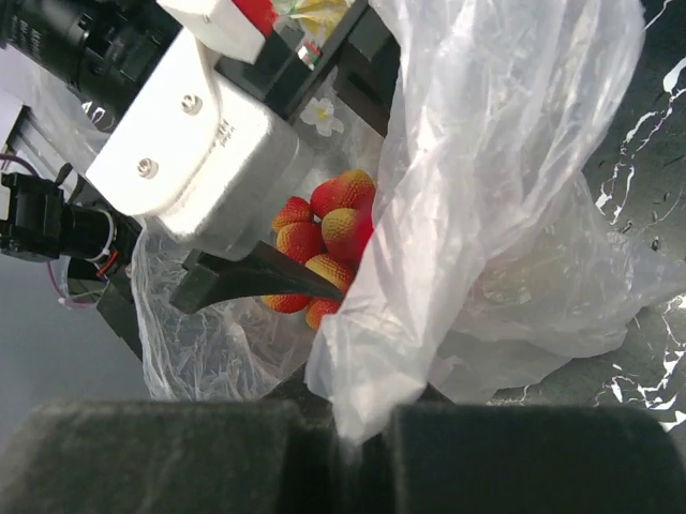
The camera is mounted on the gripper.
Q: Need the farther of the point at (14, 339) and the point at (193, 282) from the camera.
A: point at (14, 339)
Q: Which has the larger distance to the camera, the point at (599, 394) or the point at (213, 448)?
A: point at (599, 394)
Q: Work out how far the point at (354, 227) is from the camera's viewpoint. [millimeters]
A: 325
